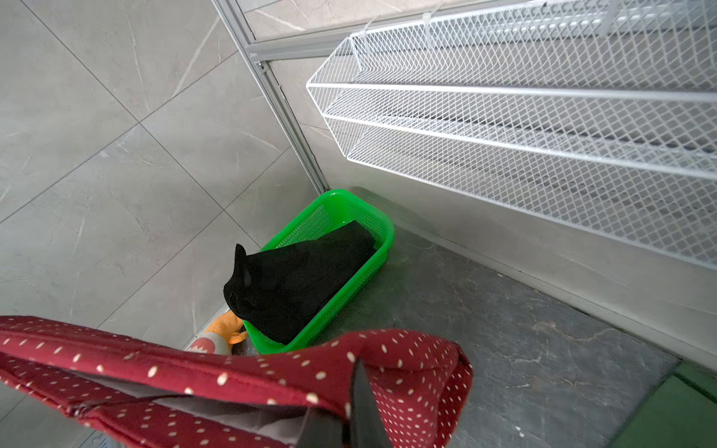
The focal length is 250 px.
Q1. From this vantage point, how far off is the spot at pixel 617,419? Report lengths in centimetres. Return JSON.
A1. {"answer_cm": 34.3}

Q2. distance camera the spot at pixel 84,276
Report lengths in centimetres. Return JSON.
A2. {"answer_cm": 53.0}

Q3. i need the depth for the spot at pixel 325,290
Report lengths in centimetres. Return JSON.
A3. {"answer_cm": 58.5}

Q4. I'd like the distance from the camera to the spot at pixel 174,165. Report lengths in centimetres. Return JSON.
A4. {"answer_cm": 58.1}

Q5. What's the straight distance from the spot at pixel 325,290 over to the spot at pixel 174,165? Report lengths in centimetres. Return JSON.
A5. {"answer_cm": 44.0}

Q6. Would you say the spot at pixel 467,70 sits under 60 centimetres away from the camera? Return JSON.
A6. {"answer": true}

